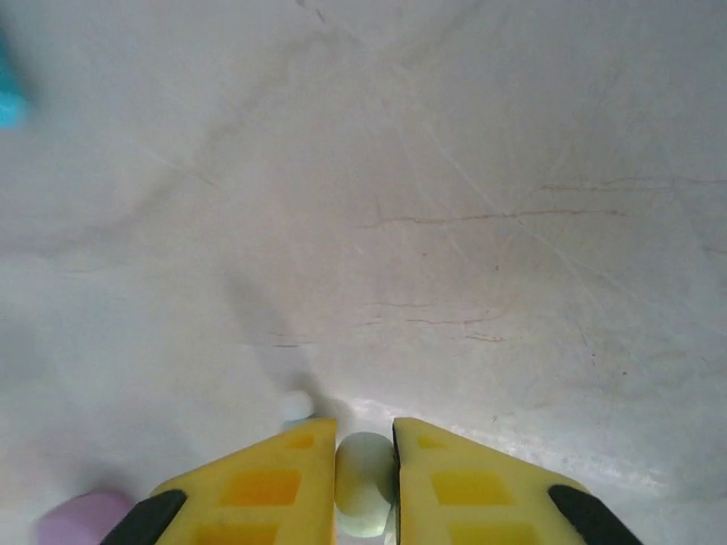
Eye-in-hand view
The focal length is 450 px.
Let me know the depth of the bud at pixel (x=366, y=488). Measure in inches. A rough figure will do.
Approximately 3 in.
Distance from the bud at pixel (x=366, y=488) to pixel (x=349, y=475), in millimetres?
approx 4 mm
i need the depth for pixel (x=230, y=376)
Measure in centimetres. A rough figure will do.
18 cm from the camera.
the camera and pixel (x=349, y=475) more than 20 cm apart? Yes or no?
No.
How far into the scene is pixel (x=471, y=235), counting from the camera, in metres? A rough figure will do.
0.13 m.
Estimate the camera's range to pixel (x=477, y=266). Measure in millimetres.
130 mm, roughly.
